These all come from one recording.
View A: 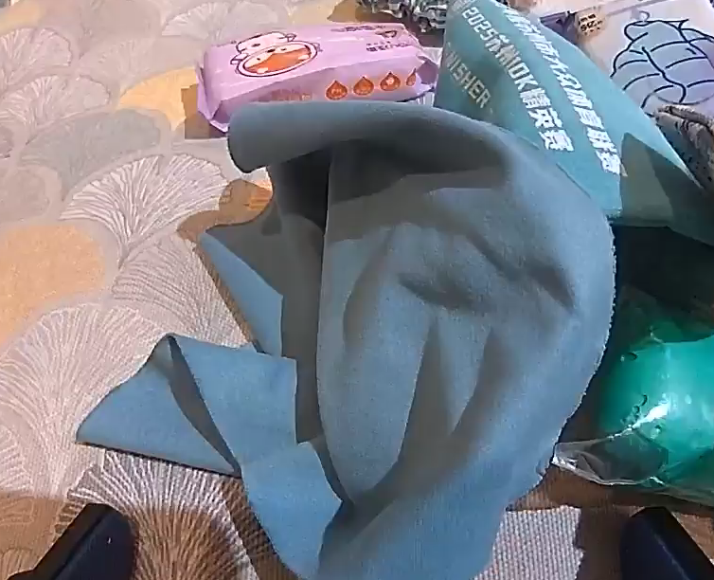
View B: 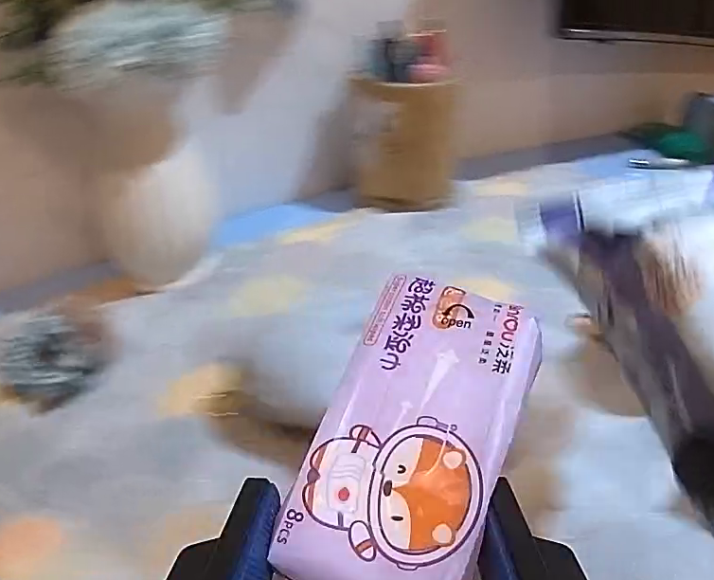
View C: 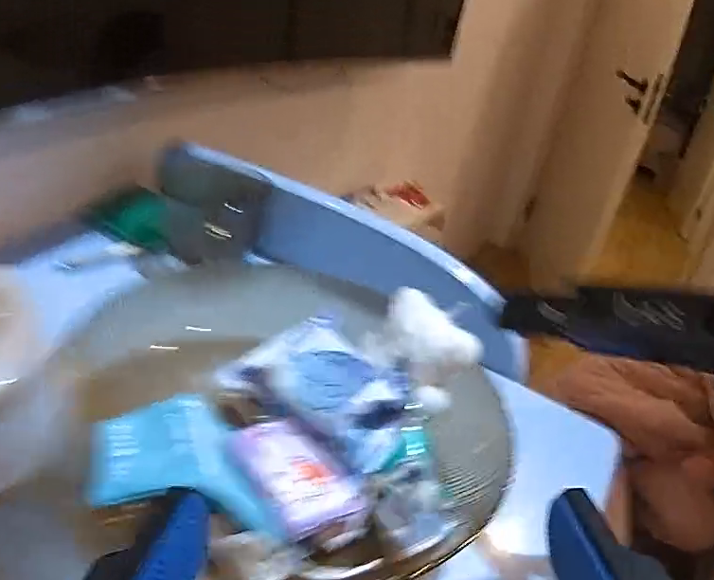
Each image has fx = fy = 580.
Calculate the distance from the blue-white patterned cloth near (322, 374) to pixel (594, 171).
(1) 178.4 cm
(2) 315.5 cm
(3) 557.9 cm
1
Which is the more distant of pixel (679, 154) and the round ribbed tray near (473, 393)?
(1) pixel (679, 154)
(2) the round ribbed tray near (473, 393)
1
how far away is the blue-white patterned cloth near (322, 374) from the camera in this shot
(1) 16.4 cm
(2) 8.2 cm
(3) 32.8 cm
3
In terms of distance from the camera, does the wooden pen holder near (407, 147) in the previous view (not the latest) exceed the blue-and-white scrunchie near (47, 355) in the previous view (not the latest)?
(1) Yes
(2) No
1
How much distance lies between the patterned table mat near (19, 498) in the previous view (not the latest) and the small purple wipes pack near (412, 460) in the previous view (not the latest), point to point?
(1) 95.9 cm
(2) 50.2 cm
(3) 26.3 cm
3
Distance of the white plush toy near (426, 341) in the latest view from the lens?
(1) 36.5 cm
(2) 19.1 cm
1
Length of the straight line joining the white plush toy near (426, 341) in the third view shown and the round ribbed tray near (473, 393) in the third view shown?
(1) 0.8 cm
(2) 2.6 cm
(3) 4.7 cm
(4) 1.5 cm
3
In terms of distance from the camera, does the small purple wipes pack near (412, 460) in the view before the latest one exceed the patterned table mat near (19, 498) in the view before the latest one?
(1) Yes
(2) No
2
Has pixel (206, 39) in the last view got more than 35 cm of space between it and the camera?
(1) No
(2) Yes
2
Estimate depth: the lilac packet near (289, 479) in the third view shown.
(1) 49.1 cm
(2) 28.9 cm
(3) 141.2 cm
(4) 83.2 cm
2
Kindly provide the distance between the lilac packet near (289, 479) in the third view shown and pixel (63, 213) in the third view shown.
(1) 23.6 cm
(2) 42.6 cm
2
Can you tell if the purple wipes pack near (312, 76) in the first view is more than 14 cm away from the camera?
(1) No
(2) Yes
2
